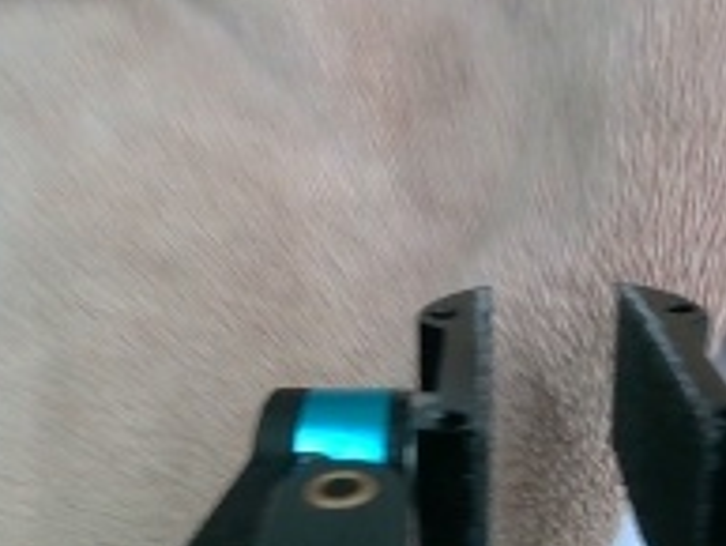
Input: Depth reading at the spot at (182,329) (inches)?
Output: Depth: 7.3 inches.
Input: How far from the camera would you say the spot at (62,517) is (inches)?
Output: 6.6 inches.
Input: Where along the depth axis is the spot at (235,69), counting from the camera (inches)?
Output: The camera is 8.7 inches from the spot at (235,69).
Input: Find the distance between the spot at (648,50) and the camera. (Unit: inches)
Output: I'd estimate 6.3 inches.
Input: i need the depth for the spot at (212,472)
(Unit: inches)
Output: Around 6.5 inches.
